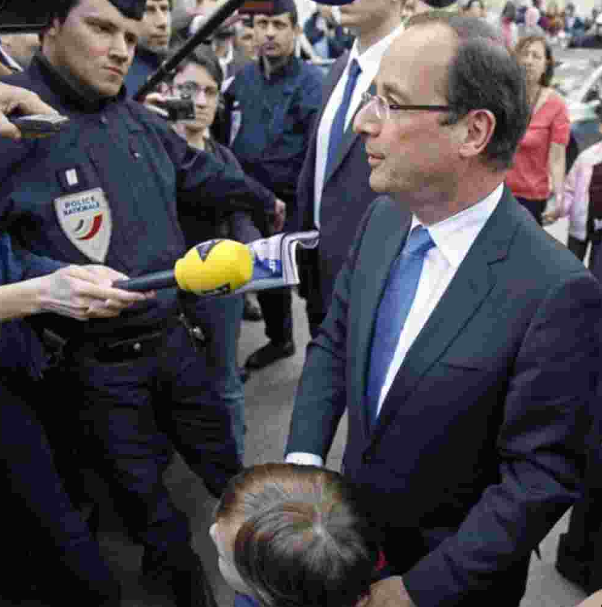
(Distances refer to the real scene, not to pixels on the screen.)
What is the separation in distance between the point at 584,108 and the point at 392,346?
24.0 ft

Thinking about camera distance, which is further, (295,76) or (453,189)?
(295,76)

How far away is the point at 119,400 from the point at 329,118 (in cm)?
137

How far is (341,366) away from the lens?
1755 mm

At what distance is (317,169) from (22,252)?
1311 mm

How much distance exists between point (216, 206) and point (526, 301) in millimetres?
1395

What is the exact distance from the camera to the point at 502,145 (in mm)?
1436

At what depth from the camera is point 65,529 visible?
2166mm

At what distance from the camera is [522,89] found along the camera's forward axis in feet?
4.68

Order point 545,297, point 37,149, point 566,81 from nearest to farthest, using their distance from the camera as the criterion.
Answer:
1. point 545,297
2. point 37,149
3. point 566,81

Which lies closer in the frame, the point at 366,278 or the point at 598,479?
the point at 366,278

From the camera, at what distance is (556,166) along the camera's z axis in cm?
494

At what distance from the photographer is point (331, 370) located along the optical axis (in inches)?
68.7

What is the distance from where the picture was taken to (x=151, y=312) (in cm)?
215

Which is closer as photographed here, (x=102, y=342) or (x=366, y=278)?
(x=366, y=278)

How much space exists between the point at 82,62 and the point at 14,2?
65 cm

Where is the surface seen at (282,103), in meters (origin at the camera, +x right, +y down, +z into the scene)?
(-0.09, -1.02, 3.91)

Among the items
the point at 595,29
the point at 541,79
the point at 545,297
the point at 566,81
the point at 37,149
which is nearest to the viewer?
the point at 545,297

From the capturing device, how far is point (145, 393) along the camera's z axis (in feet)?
7.20

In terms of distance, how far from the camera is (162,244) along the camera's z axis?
214 cm

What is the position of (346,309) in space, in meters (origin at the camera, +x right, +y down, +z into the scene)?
(0.10, 0.01, 1.73)

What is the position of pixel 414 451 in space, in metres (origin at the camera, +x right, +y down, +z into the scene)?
(0.21, 0.28, 1.44)

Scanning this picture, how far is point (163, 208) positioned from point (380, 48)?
104 cm
